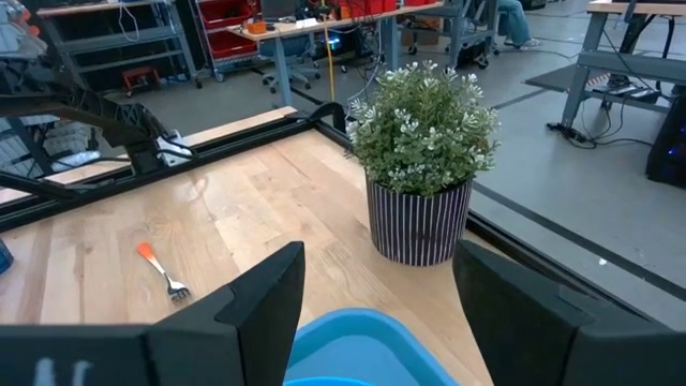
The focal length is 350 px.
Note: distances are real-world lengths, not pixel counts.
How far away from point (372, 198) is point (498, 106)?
2.710 m

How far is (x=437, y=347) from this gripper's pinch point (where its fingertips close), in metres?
0.276

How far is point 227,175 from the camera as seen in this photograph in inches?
25.98

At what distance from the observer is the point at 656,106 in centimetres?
197.9

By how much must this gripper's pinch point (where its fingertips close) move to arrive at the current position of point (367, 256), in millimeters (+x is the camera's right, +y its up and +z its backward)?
(19, -64, -345)

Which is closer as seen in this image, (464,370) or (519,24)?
(464,370)

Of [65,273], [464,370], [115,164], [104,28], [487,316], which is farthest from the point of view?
[104,28]

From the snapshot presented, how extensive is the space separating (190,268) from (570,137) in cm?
248.2

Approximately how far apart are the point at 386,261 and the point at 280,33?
2.222 m

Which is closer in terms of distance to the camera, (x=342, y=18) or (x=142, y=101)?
(x=342, y=18)

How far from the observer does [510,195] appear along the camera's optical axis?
180.5 centimetres

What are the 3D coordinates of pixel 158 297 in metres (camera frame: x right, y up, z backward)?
(-0.232, -0.129, -0.427)

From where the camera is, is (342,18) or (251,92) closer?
(342,18)

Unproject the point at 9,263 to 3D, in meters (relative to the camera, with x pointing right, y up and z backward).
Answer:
(-0.487, -0.101, -0.496)

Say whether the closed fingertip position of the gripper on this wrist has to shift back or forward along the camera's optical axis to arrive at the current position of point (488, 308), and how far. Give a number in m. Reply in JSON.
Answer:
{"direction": "back", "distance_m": 0.025}

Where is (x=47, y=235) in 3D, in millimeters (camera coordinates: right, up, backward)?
(-477, -67, -549)

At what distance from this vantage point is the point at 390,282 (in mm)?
415

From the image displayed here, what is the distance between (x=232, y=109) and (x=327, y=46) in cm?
111.0

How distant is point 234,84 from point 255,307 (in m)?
4.005

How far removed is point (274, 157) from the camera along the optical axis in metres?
0.700

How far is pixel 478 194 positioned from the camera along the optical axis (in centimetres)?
184.0

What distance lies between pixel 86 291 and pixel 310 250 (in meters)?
0.296

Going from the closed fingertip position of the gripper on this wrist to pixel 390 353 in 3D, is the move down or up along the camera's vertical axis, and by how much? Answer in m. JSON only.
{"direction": "down", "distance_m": 0.140}

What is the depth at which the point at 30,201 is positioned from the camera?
1.971 feet

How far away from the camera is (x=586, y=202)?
1.707 metres

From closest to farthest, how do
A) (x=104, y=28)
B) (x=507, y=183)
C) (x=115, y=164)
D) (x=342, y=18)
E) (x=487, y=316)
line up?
1. (x=487, y=316)
2. (x=115, y=164)
3. (x=507, y=183)
4. (x=342, y=18)
5. (x=104, y=28)

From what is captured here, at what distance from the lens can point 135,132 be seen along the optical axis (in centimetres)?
60.6
